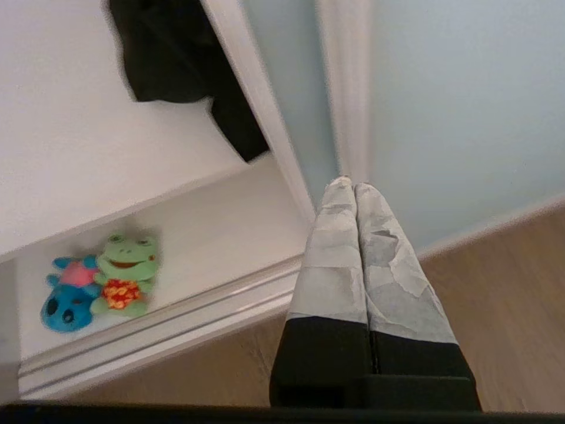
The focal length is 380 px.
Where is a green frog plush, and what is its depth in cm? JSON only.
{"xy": [128, 264], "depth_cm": 87.5}
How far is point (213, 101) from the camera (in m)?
0.455
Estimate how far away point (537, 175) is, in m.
0.699
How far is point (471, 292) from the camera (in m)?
0.960
